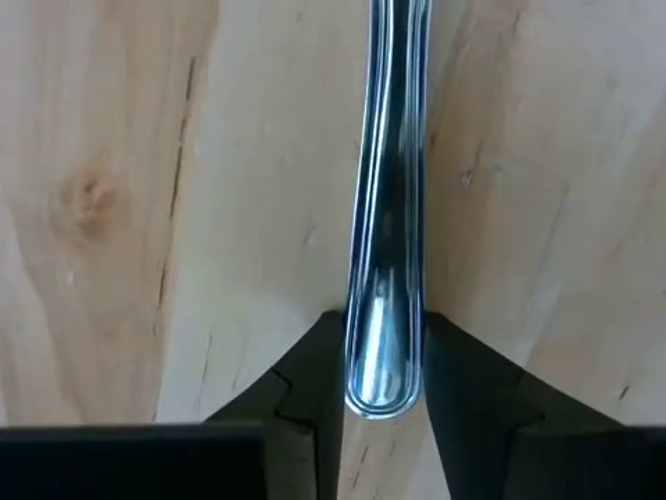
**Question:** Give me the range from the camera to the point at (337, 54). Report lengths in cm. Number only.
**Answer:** 8.5

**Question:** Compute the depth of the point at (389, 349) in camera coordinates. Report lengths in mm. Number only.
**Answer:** 107

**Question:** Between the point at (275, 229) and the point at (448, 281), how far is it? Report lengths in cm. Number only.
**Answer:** 4.1

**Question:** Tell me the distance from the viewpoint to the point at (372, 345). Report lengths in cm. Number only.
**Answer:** 10.7

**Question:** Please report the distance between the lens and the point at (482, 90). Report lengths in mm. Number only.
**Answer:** 88

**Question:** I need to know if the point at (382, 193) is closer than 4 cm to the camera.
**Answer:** No

